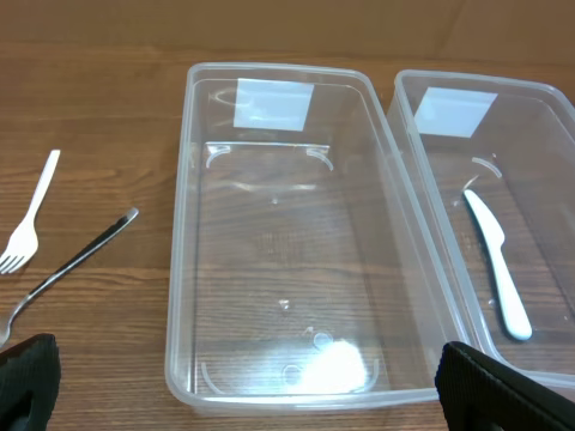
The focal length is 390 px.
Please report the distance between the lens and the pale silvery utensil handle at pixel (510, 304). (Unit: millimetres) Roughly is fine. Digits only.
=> 357
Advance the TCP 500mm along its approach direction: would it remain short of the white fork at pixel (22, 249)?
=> Nope.
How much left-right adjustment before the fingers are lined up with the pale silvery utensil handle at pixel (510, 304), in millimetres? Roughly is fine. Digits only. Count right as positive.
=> 242
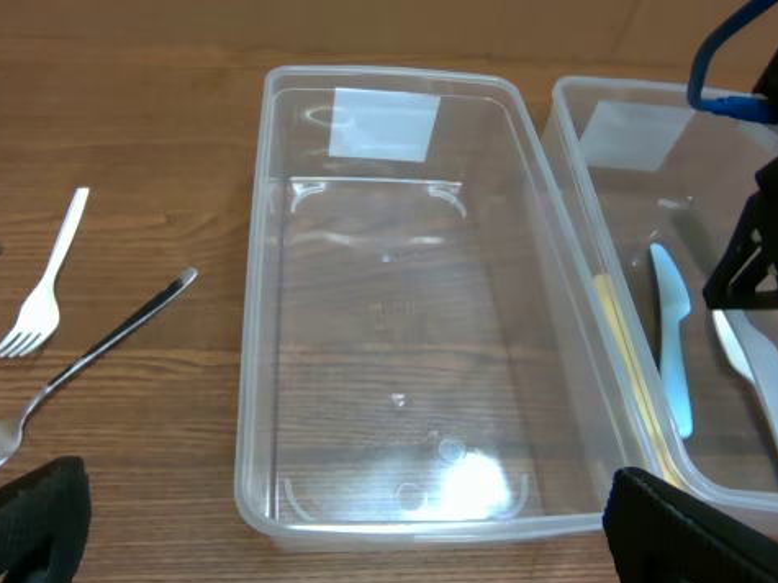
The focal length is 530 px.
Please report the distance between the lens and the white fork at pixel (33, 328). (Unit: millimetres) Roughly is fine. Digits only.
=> 349
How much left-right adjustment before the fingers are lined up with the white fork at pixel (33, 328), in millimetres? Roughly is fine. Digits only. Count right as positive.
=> -209
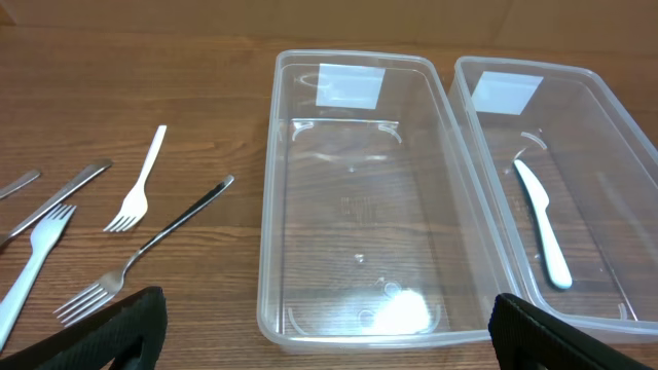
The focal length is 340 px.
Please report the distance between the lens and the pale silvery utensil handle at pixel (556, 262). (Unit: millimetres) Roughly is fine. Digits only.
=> 354
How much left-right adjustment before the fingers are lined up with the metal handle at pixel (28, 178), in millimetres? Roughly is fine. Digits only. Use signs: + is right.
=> -335
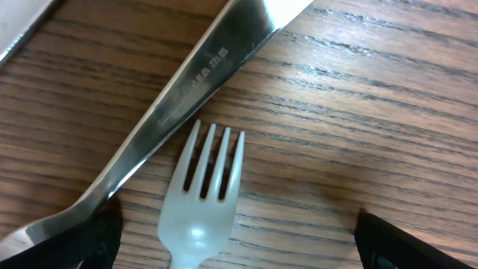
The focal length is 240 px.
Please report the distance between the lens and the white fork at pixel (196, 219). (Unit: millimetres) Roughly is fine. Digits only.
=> 88
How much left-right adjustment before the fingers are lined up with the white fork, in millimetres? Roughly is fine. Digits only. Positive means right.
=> -15
